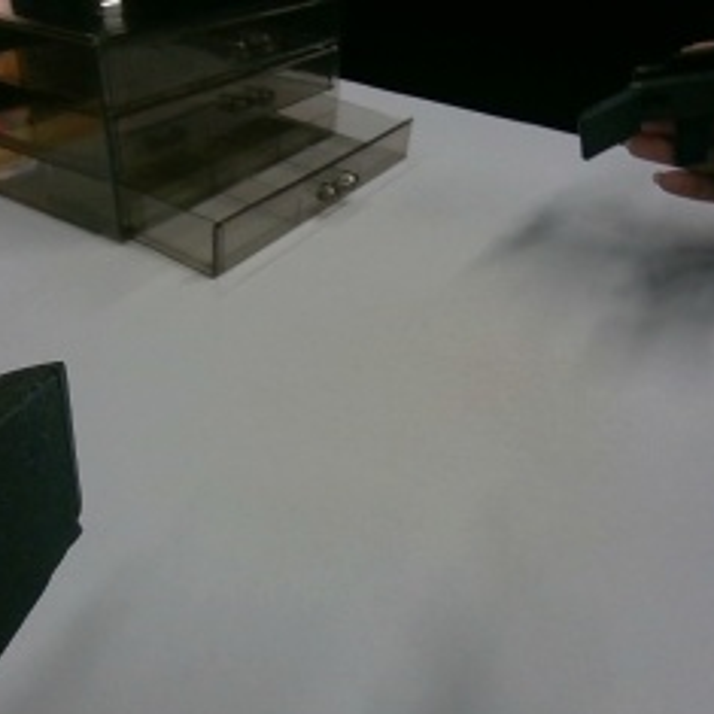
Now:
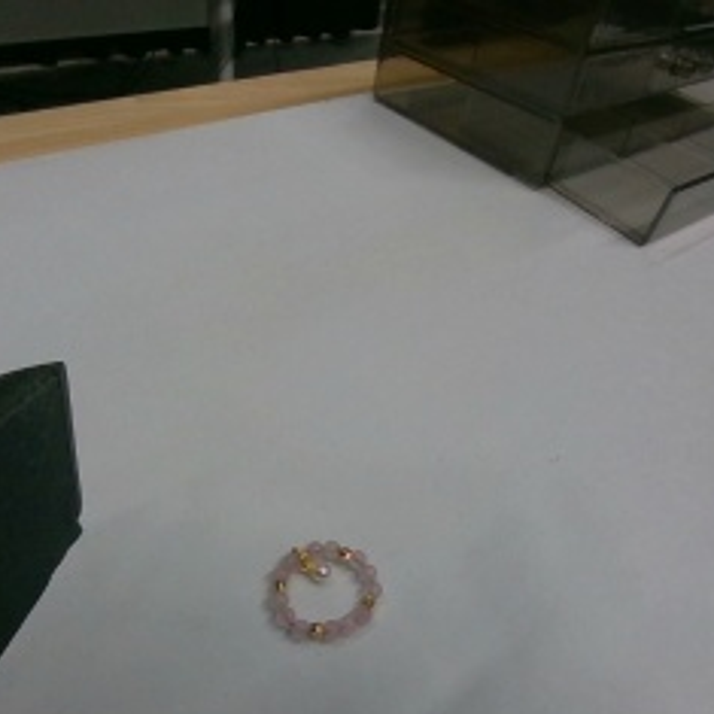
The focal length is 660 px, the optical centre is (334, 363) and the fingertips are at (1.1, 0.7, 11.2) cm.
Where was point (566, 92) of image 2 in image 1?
[108, 156]
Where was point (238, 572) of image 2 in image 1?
out of view
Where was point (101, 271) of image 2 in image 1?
out of view
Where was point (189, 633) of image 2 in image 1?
out of view
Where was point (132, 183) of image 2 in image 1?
out of view
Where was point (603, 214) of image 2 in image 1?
[181, 255]
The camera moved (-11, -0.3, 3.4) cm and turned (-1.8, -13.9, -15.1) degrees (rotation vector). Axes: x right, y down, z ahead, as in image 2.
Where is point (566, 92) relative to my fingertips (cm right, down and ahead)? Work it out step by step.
Same point in image 1: (108, 156)
Lens distortion: small
Without the rotation = (108, 156) rotated by (1.8, 13.9, 15.1) degrees = (334, 112)
Disparity in x = 334 - 566 = -232 px
Pixels from centre = 334 - 334 = 0 px
Depth = (focal length * move right - pixels from centre * move ahead) / disparity = (660 * (-11) - 0 * 3.4) / (-232) = (-7260 - 0) / (-232) = -7260 / (-232) = 31.3 cm
Right of the camera: about 11.1 cm
Down from the camera: about -13.0 cm
Offset = (right, down, depth) - fingertips = (11.1, -13.0, 31.3) - (1.1, 0.7, 11.2) = (10.0, -13.7, 20.1) cm
If I closed now, would that point be between the fingertips? no
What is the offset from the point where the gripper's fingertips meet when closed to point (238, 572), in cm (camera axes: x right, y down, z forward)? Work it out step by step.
Same point in image 1: out of view, so can't triangulate
Depth by eye: about 16.2 cm
Right of the camera = (x - centre x) * depth / focal length = (238 - 334) * 16.2 / 660 = -2.4 cm
Down from the camera = (y - centre y) * depth / focal length = (572 - 363) * 16.2 / 660 = 5.1 cm
Offset = (right, down, depth) - fingertips = (-2.4, 5.1, 16.2) - (1.1, 0.7, 11.2) = (-3.5, 4.4, 5.0) cm
If I closed now, would that point be between the fingertips? no
